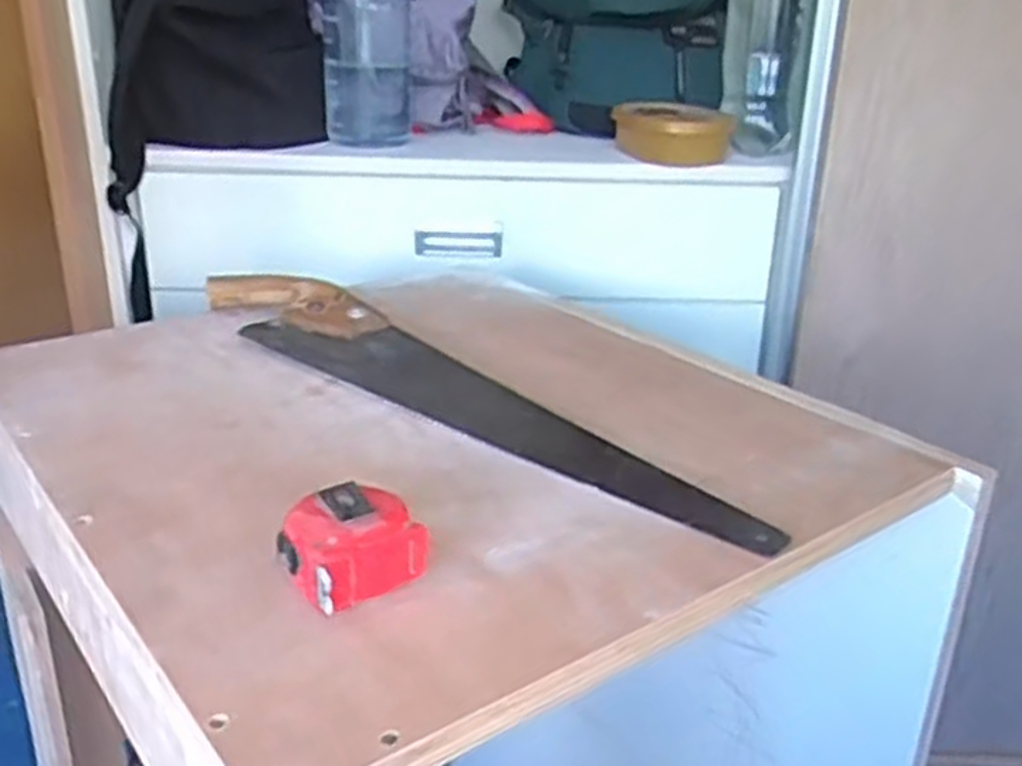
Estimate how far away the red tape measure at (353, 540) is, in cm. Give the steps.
Edges: (295, 585), (426, 527)
True span ≈ 7.2 cm
Apparent span = √((426 − 295)² + (585 − 527)²) = 143 px
Focal length ≈ 960 px
Distance = focal length × true span / apparent span = 960 × 7.2 / 143 = 48.3 cm
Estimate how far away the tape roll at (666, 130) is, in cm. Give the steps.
Edges: (611, 116), (734, 129)
True span ≈ 15.6 cm
Apparent span = √((734 − 611)² + (129 − 116)²) = 124 px
Distance = focal length × true span / apparent span = 960 × 15.6 / 124 = 120.8 cm
